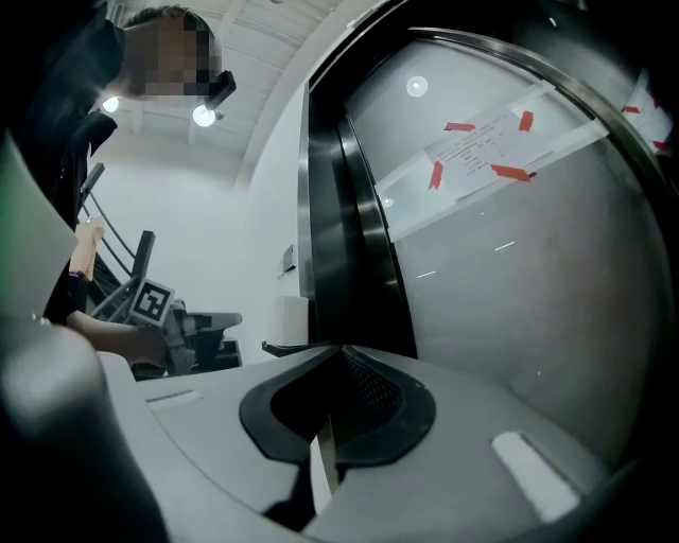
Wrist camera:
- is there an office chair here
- No
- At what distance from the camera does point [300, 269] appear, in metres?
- Approximately 0.422 m
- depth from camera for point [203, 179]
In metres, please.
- Approximately 2.953 m
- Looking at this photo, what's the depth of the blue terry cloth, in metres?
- I can't answer that: there isn't a blue terry cloth in the photo.
